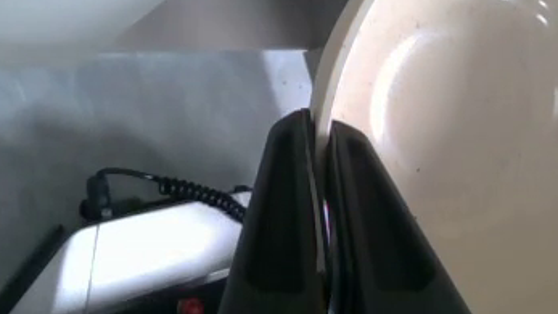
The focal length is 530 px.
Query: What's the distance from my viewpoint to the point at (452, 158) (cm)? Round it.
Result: The point at (452, 158) sits about 17 cm away.
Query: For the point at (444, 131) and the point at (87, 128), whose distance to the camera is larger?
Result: It would be the point at (87, 128).
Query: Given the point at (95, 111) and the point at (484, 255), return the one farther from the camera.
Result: The point at (95, 111), I'd say.
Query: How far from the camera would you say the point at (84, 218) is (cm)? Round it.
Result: About 68 cm from the camera.
